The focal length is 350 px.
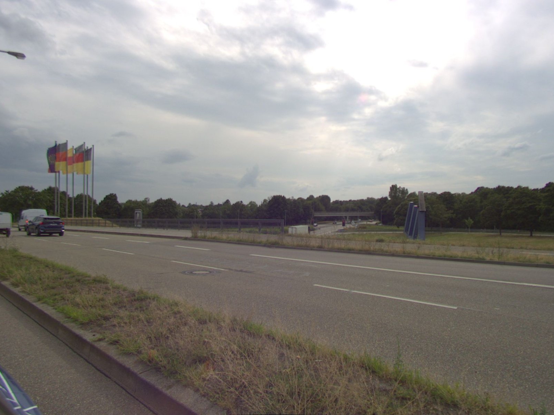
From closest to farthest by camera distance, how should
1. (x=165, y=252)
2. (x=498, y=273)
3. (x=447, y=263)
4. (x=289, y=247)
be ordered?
(x=498, y=273), (x=447, y=263), (x=165, y=252), (x=289, y=247)

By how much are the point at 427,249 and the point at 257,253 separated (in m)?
7.58

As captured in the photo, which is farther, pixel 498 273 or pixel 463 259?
pixel 463 259

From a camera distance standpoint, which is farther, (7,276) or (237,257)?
(237,257)

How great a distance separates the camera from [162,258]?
44.2 feet

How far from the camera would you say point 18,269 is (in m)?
7.60

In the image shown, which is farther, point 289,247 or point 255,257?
point 289,247

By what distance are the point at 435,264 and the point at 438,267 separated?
3.05 ft

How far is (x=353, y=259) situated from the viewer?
14.1 meters

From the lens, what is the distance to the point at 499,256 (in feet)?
44.8

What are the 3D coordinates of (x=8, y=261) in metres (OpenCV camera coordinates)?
(-7.15, 1.40, 9.20)

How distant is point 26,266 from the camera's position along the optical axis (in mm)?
8309

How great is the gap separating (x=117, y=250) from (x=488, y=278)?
15.1 m

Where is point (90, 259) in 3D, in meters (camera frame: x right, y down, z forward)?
(-6.79, 1.83, 12.59)

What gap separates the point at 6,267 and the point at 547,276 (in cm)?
1408

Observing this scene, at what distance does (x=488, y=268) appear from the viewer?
1154 cm

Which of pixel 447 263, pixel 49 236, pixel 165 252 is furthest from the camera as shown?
pixel 49 236

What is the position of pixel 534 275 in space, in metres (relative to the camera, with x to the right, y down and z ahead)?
(7.50, 1.93, 10.10)

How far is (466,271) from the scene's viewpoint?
10.6 meters

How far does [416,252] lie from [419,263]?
6.66 feet

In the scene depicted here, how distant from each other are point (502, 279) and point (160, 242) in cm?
1987

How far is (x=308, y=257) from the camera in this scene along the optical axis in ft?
48.1

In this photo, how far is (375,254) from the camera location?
1535 centimetres
